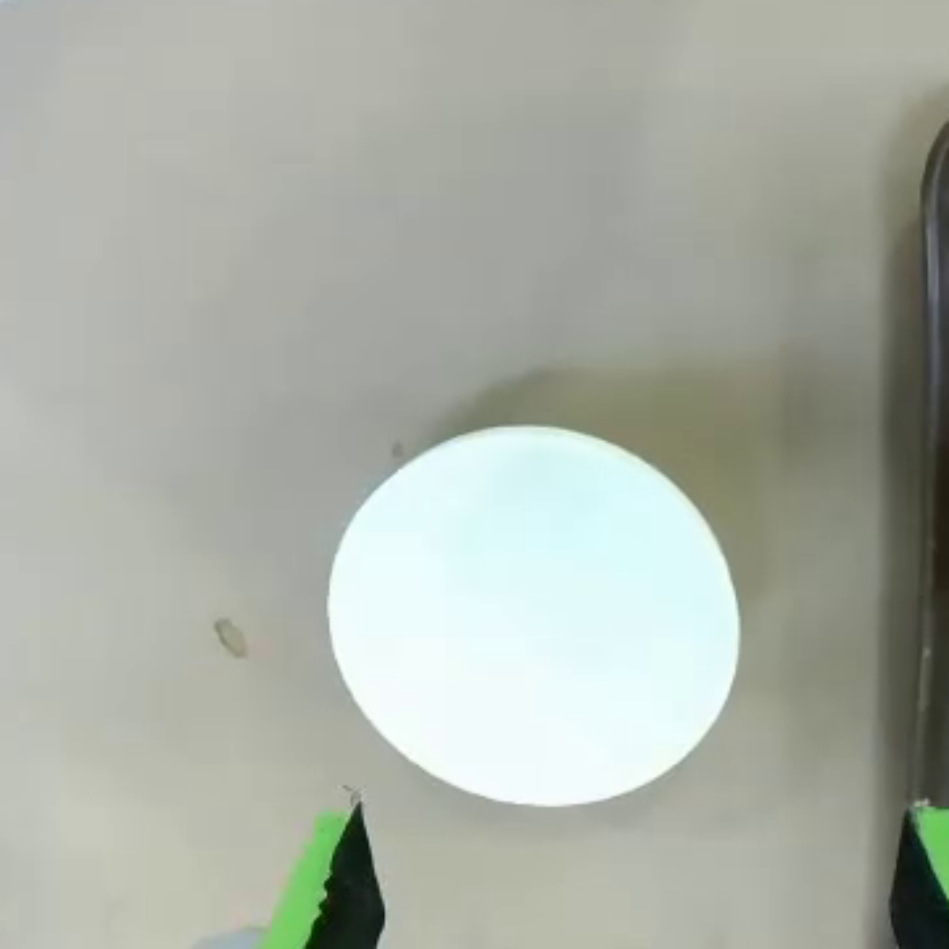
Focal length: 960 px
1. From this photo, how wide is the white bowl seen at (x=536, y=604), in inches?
4.4
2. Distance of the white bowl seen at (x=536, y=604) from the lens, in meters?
0.254
